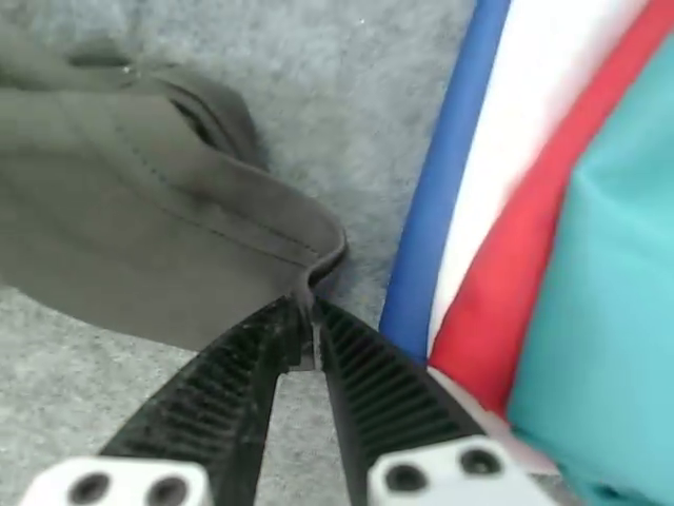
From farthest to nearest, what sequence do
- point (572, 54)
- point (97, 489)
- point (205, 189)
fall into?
point (205, 189) > point (572, 54) > point (97, 489)

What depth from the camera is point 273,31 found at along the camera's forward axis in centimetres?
13.1

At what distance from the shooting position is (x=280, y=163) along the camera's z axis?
141mm

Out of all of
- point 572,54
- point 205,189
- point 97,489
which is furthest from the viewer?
point 205,189

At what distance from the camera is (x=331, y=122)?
0.456ft

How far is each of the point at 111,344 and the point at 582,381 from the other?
133mm

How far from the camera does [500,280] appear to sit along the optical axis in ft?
0.344

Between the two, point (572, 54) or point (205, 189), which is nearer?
point (572, 54)

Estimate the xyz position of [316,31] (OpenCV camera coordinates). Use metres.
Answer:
(-0.004, -0.059, 0.132)

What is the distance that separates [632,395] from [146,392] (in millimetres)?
137

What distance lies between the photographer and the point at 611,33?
110mm

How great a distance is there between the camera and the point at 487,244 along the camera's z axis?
0.111 meters

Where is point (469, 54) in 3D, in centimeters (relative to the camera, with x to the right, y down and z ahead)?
(3.7, -5.2, 12.8)

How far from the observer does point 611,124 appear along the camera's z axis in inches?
3.90

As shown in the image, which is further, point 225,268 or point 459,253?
point 225,268

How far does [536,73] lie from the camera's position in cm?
11.4

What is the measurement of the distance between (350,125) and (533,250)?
6.4 centimetres

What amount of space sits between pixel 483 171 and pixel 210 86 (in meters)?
0.075

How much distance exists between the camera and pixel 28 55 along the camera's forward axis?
12.5cm

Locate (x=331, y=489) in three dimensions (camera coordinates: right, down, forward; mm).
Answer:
(0, 89, 177)

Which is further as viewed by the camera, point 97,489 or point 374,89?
point 374,89

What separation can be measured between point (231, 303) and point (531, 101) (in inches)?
3.91

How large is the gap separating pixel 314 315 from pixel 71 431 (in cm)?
9.7
